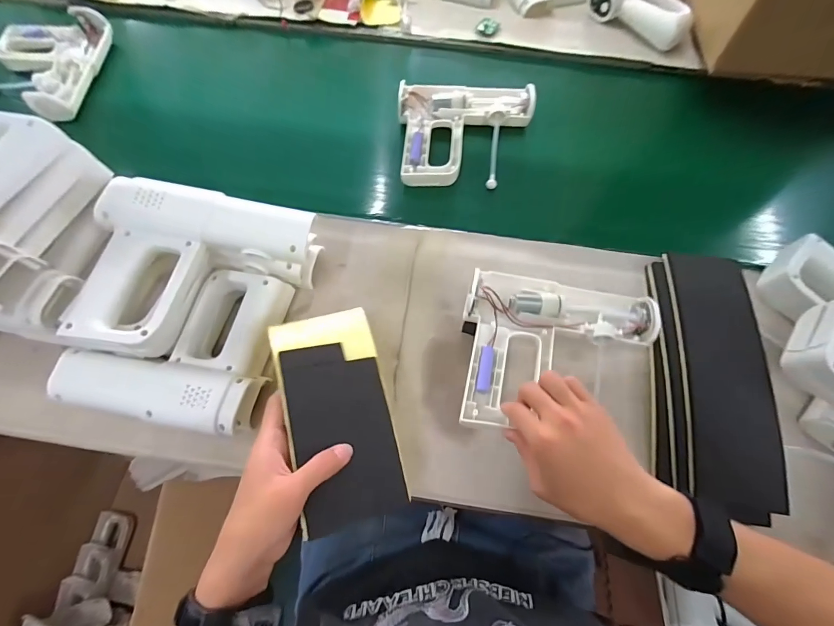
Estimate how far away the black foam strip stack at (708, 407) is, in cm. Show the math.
Endpoints: (721, 258), (730, 516)
Physical size: about 30.7 cm
Apparent size = sqrt((730 - 721)^2 + (516 - 258)^2) = 258 px
Focal length: about 380 px
Distance from the camera = focal length * physical size / apparent size = 380 * 30.7 / 258 = 45.2 cm
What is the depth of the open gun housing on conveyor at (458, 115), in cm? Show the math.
Endpoints: (398, 107), (536, 107)
Physical size: about 21.4 cm
Apparent size = 536 - 398 = 138 px
Distance from the camera = focal length * physical size / apparent size = 380 * 21.4 / 138 = 58.9 cm
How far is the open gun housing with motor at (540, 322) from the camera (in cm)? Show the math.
Endpoints: (463, 328), (659, 327)
Physical size: about 21.7 cm
Apparent size = sqrt((659 - 463)^2 + (328 - 327)^2) = 196 px
Distance from the camera = focal length * physical size / apparent size = 380 * 21.7 / 196 = 42.1 cm
